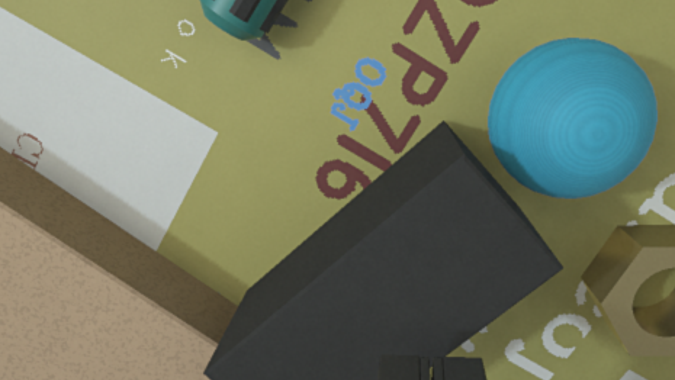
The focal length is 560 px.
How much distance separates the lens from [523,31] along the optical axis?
14.4cm

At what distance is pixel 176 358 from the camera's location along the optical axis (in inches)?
6.05

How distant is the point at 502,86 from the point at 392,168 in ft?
0.124

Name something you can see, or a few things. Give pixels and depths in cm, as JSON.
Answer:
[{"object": "box", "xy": [379, 292], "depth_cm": 12.0}, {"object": "ball", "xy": [572, 118], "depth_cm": 11.3}]

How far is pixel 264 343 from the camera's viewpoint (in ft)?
0.413

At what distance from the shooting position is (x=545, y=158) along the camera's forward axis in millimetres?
119

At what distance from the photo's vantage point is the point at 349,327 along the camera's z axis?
0.123 meters

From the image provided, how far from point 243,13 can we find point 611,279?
0.380 feet

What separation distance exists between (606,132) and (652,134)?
15 mm

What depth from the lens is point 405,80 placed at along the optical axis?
0.150 metres

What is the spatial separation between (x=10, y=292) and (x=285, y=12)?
4.04 inches

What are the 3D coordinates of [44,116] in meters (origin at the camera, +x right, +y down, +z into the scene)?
(-0.081, -0.020, 0.162)

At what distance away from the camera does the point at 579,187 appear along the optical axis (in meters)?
0.121

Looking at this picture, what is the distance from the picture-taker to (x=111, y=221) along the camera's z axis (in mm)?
168

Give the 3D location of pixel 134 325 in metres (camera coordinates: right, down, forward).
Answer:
(-0.054, 0.036, 0.152)
